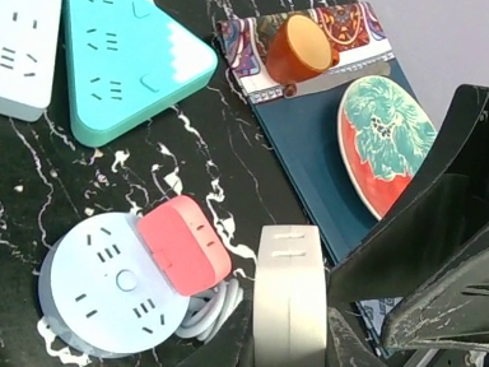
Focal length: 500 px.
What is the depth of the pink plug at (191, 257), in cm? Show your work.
True size ≈ 6.4 cm
Edges: (160, 205), (209, 287)
Size in the image = sqrt((209 - 160)^2 + (287 - 205)^2) = 96 px
Distance = focal length * true size / size in the image = 500 * 6.4 / 96 = 33.3 cm
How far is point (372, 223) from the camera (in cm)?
58.7
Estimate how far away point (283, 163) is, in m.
0.52
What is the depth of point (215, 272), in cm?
33.1
